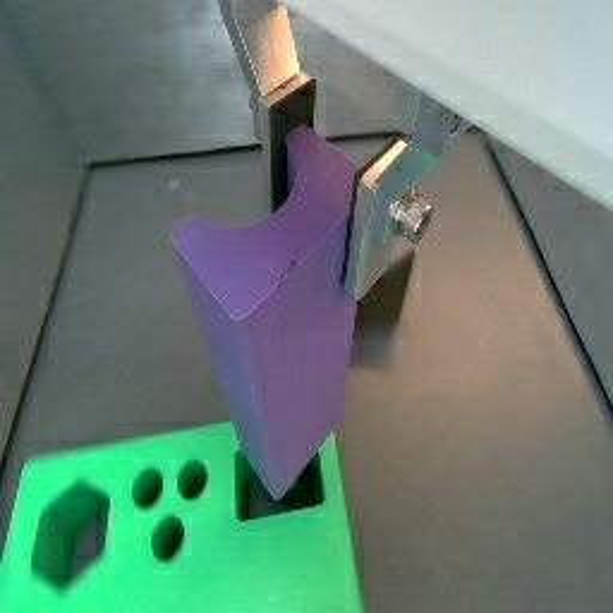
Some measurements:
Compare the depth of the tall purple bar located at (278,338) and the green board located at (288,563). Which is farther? It's the green board.
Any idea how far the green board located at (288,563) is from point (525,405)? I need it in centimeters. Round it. I'd say 24 cm.
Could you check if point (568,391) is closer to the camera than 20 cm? no
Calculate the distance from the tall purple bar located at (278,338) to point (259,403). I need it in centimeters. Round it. My estimate is 3 cm.
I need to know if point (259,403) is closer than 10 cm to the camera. no
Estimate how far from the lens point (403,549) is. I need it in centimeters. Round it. It's roughly 29 cm from the lens.
